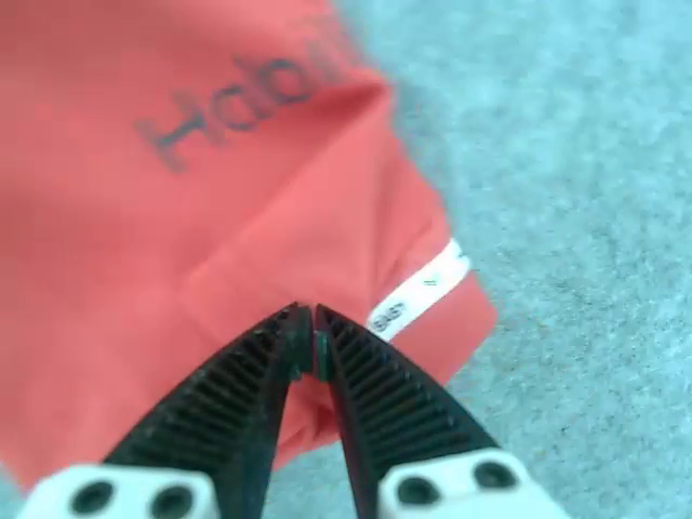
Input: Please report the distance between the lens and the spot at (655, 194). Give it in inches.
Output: 6.5 inches, roughly.
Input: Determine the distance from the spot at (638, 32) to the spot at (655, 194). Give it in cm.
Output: ~5.2 centimeters
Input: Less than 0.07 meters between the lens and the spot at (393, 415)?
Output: no
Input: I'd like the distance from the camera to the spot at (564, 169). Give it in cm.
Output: Estimated at 15.8 centimeters.
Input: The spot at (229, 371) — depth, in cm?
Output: Maybe 10.5 centimeters.
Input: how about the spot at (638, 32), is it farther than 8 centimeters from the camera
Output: yes
